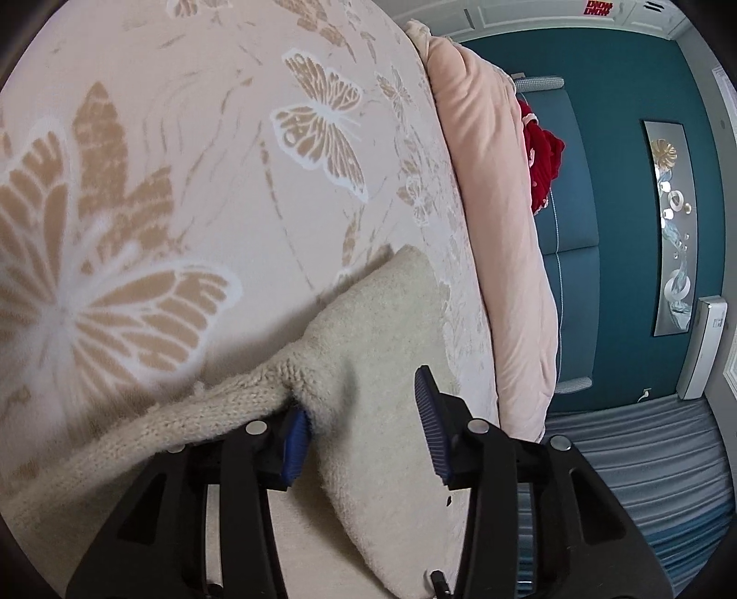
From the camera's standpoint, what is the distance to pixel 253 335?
0.387 feet

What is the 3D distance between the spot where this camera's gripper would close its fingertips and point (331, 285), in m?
0.061

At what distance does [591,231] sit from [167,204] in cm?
177.3

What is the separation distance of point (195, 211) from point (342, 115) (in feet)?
0.503

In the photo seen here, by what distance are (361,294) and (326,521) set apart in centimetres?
14.7

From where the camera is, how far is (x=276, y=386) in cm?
9.6

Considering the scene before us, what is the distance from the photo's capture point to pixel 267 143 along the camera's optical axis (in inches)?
4.97

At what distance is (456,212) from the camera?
511 mm

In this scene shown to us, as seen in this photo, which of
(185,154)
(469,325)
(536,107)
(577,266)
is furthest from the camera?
(577,266)

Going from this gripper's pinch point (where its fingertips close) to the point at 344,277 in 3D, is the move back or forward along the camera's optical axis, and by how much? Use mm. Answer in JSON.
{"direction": "forward", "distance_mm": 50}

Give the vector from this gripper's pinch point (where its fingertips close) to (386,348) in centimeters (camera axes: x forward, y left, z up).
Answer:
(5.2, -1.2, 0.3)

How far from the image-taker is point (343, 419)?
5.24 inches

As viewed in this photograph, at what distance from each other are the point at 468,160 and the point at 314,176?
1.648 ft

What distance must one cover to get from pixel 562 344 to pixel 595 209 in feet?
2.803

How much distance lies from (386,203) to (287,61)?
0.148 m

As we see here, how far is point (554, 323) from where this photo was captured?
1.067m

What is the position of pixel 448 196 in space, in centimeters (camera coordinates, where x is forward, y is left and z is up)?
(46.7, -14.4, 18.1)

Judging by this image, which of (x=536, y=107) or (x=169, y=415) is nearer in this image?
(x=169, y=415)

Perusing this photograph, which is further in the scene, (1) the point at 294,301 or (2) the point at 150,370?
(1) the point at 294,301

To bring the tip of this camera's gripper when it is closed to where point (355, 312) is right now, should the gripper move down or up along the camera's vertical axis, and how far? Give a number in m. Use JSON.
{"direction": "up", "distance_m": 0.027}

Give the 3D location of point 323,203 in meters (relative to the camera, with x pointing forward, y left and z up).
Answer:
(0.166, 0.027, 0.059)

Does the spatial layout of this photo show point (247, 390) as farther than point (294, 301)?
No

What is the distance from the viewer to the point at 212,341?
0.326 ft

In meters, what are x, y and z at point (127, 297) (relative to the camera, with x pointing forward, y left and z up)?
(0.070, 0.081, 0.001)

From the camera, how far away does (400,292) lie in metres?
0.203

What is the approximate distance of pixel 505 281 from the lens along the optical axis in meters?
0.634

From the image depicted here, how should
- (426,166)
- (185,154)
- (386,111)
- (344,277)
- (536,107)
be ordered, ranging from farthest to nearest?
(536,107) → (426,166) → (386,111) → (344,277) → (185,154)
